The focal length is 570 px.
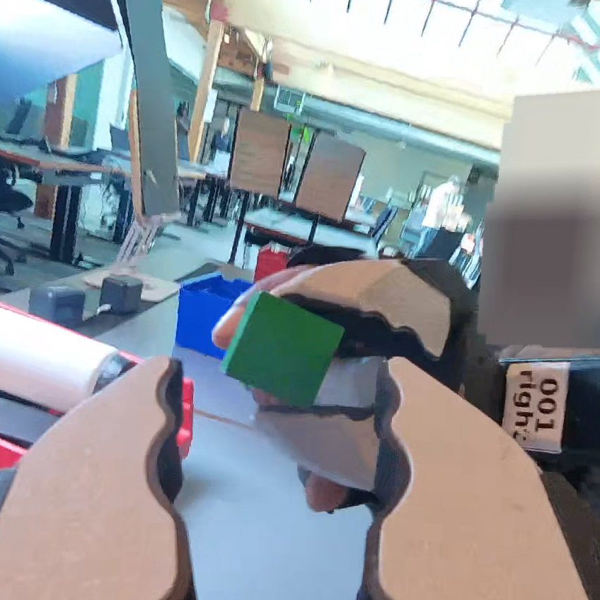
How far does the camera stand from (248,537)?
0.492m

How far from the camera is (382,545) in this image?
75 mm

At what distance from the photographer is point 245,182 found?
2.609 m

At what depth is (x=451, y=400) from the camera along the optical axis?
0.362 ft

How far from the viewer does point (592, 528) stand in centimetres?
7.9

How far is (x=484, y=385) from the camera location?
0.250 metres

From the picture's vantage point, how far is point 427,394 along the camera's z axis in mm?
112

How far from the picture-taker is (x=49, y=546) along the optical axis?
0.072 metres

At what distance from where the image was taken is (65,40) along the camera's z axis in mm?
558
